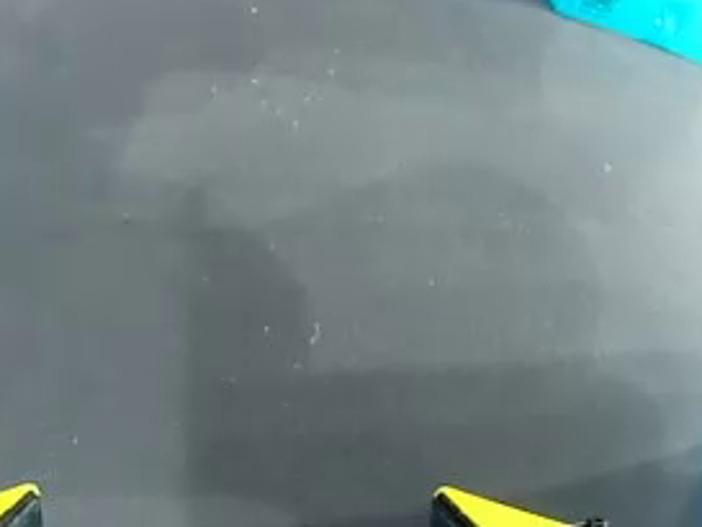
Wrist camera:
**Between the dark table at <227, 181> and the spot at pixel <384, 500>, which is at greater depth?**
dark table at <227, 181>

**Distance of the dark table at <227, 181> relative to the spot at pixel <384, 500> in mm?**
189

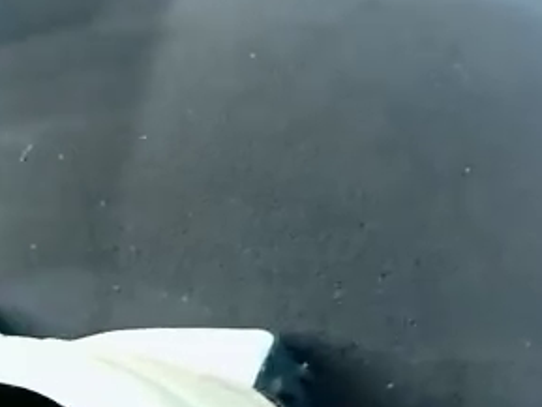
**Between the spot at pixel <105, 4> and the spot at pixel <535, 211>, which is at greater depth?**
spot at pixel <105, 4>

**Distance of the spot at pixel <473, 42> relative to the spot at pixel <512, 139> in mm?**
67

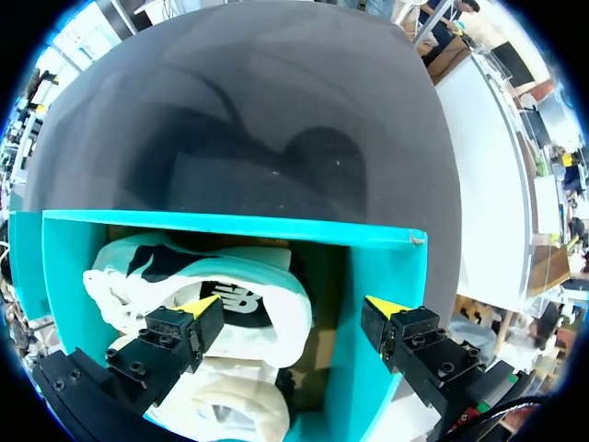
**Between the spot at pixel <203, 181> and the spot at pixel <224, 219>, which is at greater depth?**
spot at pixel <203, 181>

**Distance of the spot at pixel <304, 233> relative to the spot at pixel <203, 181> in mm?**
189

